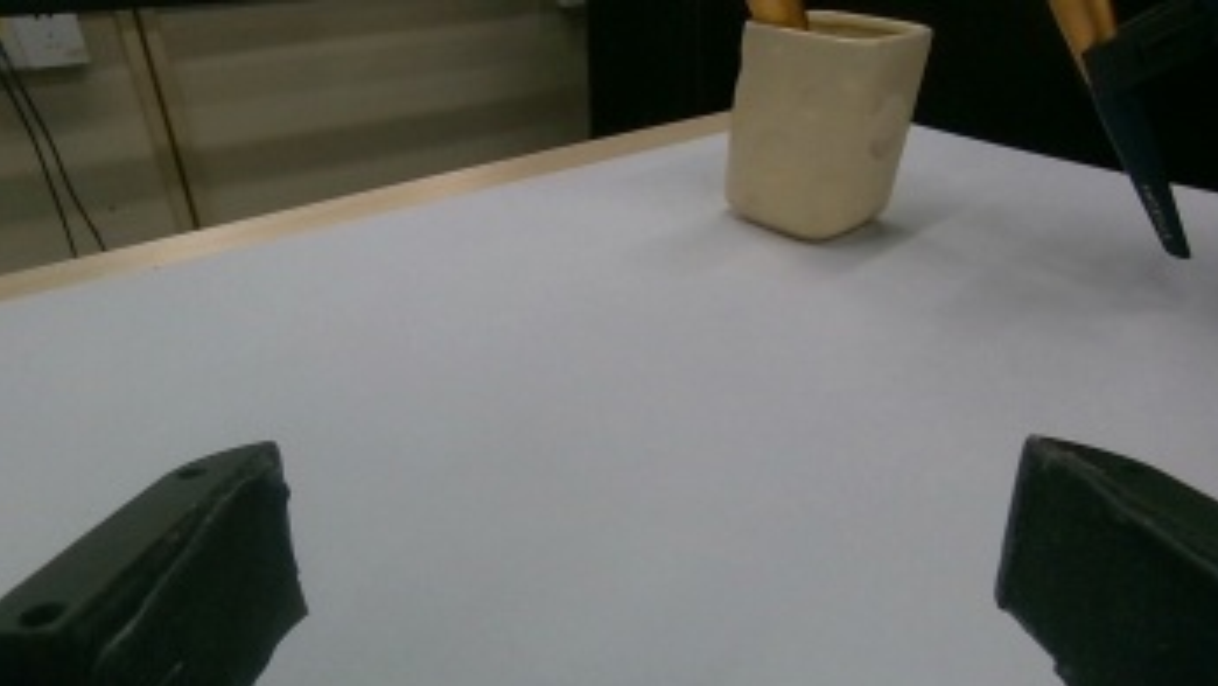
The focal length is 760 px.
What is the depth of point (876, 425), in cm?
29.4
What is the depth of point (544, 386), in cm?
31.3
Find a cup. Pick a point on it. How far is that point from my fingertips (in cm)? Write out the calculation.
Where the fingertips would meet: at (640, 464), depth: about 11.2 cm
Cup: at (831, 78), depth: about 38.3 cm
Forward = object depth - fingertip depth = 38.3 - 11.2 = 27.1 cm
Right of the fingertips: about 12.3 cm
Down from the fingertips: about -18.0 cm
Distance = sqrt(forward^2 + right^2 + down^2) = sqrt(27.1^2 + 12.3^2 + (-18.0)^2) = 34.8 cm
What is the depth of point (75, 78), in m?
1.205
